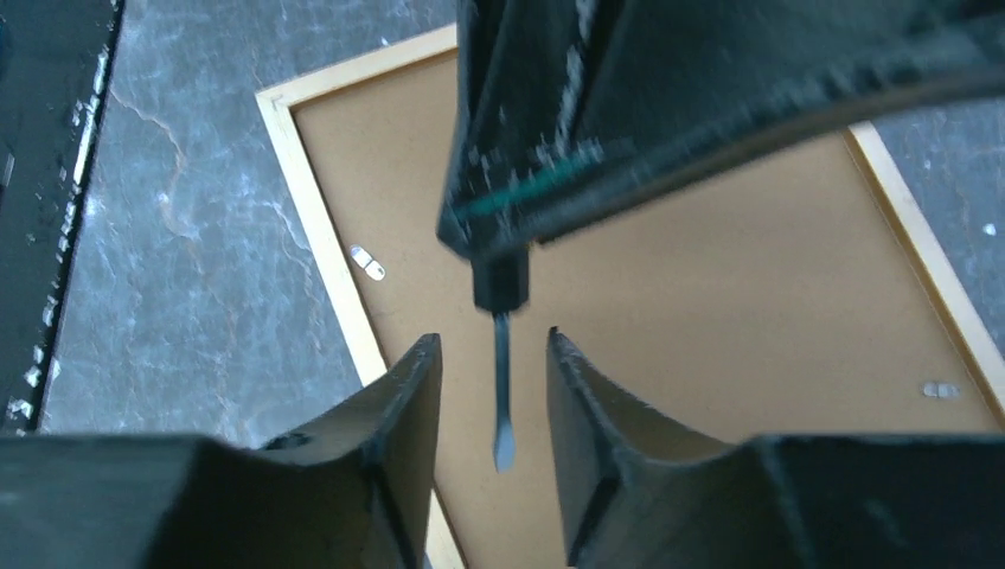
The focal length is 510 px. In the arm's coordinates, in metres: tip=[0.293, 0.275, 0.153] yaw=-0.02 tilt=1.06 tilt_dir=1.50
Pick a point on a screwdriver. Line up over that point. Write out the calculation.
Screwdriver: pixel (500, 275)
Spot straight below the gripper: (476, 358)
Offset right in the picture ≈ -0.001 m
Offset up in the picture ≈ 0.013 m
Picture right, in the arm's axes = (cos(yaw), sin(yaw)) = (cos(-0.02), sin(-0.02)) = (1.000, -0.020)
Picture up, in the arm's axes = (-sin(yaw), cos(yaw)) = (0.020, 1.000)
Move = offset right · picture right + offset up · picture up = -0.001 · (1.000, -0.020) + 0.013 · (0.020, 1.000) = (-0.001, 0.013) m
Goal = tip + move = (0.293, 0.275) + (-0.001, 0.013) = (0.292, 0.288) m
Length of the move = √((-0.001)² + 0.013²) = 0.013 m
Lined up before the move (within 0.02 m)? 0.013 < 0.02, so yes
